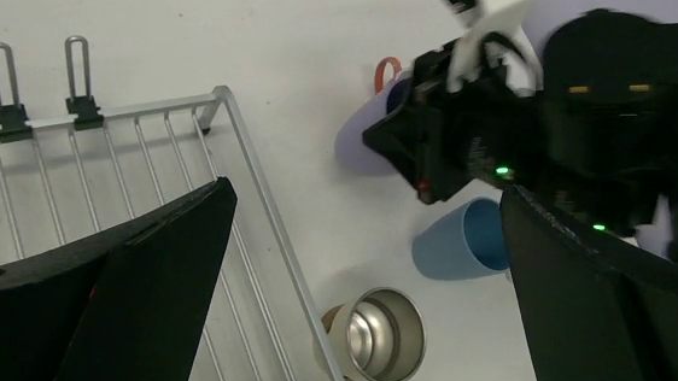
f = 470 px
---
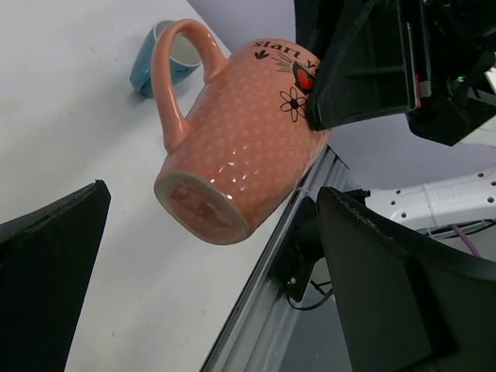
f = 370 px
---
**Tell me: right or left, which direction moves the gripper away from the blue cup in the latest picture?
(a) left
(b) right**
b

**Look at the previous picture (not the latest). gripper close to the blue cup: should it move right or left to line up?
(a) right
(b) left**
a

